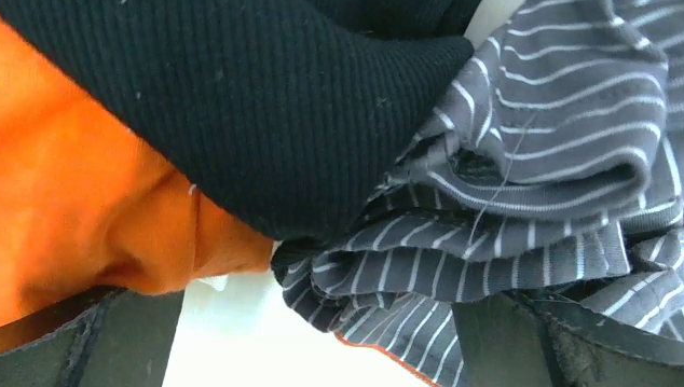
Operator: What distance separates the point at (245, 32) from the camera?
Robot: The depth is 8.1 cm.
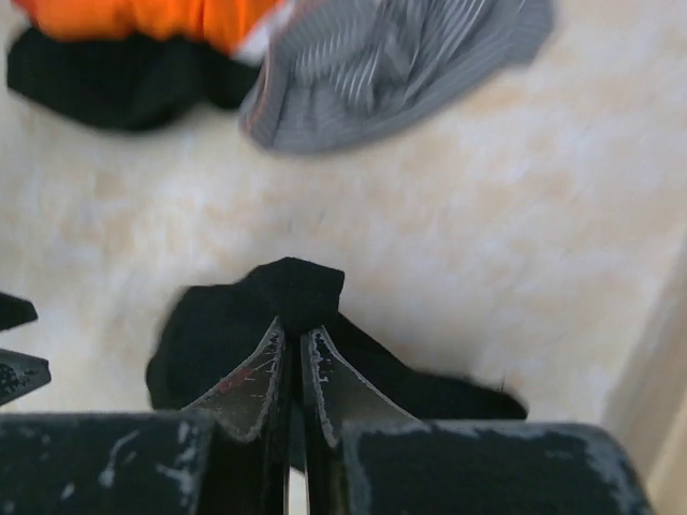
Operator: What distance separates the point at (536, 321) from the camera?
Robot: The depth is 31.7 cm.
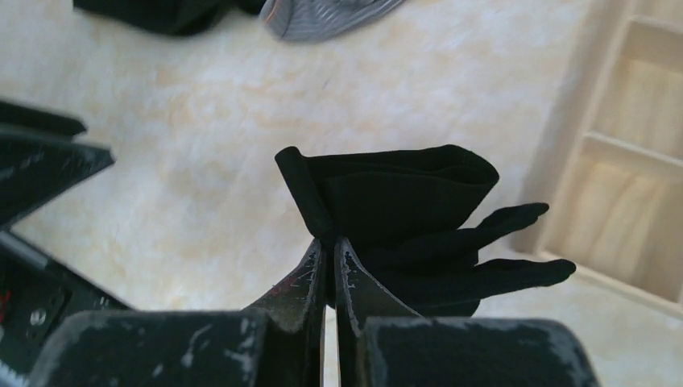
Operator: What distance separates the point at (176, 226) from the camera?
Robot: The depth is 37.9 cm.
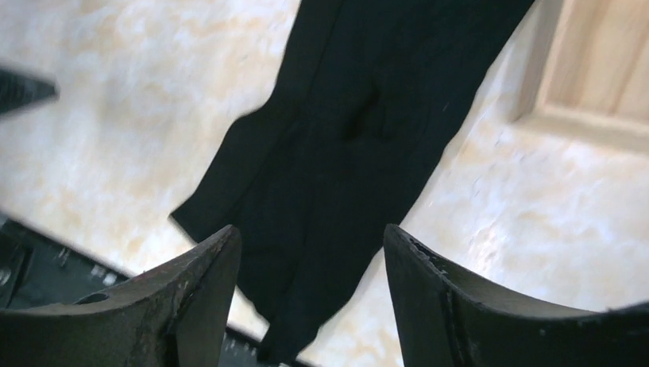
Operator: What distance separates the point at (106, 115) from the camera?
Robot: The depth is 34.0 cm.
